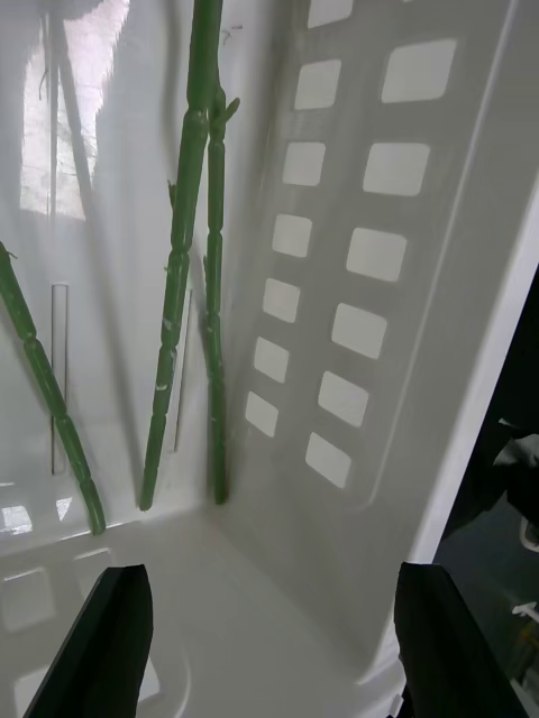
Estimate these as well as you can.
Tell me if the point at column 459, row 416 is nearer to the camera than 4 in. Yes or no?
no
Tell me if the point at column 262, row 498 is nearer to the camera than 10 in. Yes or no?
yes
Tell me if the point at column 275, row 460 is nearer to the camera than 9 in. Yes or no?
yes
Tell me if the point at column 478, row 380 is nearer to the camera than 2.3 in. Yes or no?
no
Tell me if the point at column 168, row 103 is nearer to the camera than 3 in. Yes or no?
no
